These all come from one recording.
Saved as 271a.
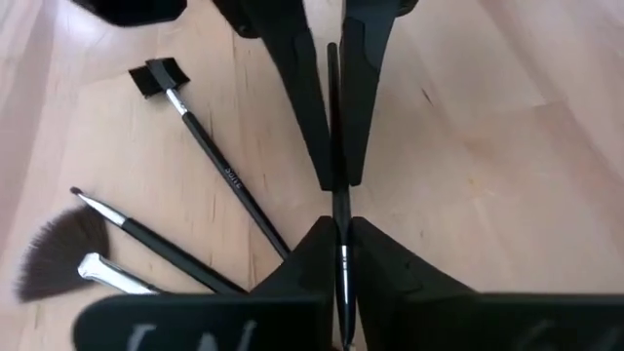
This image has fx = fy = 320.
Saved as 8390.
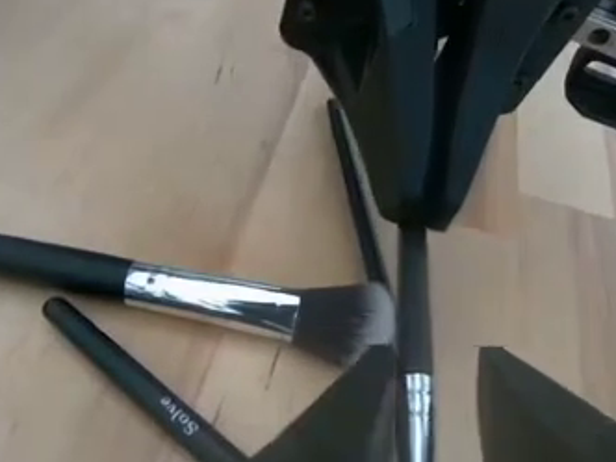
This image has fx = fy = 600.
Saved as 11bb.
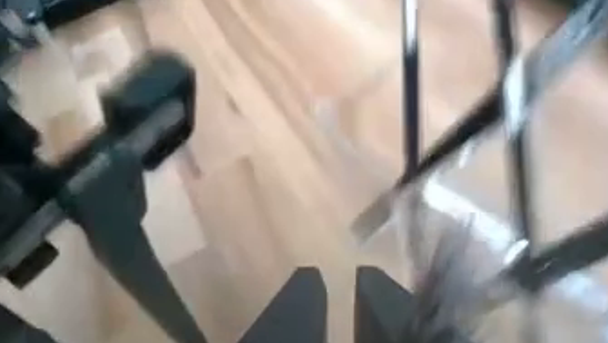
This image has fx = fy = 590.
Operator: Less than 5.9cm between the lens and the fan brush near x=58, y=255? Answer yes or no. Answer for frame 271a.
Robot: No.
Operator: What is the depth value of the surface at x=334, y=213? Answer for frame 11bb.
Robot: Around 29.2cm.
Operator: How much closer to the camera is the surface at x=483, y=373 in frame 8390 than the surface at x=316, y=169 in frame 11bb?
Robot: 21.8cm.
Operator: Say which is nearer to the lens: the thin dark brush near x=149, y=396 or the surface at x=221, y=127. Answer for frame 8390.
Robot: The thin dark brush near x=149, y=396.
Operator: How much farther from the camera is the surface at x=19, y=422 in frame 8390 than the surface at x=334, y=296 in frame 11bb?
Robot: 4.5cm.
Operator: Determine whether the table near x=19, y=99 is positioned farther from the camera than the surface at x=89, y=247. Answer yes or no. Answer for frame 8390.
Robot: Yes.
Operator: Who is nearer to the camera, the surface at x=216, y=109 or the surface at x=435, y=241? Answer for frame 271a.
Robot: The surface at x=435, y=241.
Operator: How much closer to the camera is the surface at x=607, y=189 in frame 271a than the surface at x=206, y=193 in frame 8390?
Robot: 9.0cm.
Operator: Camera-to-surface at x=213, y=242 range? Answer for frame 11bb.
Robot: Around 29.6cm.
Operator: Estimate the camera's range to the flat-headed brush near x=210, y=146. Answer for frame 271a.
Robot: Around 14.1cm.
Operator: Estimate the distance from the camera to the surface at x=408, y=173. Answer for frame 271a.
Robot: Around 12.4cm.
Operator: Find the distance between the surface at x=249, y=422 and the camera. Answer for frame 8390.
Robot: Around 15.2cm.
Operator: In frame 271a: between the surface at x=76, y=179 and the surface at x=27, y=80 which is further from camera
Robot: The surface at x=27, y=80.
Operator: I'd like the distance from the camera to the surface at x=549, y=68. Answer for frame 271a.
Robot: Around 13.7cm.
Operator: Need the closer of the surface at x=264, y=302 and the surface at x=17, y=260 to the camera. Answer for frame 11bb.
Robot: The surface at x=17, y=260.
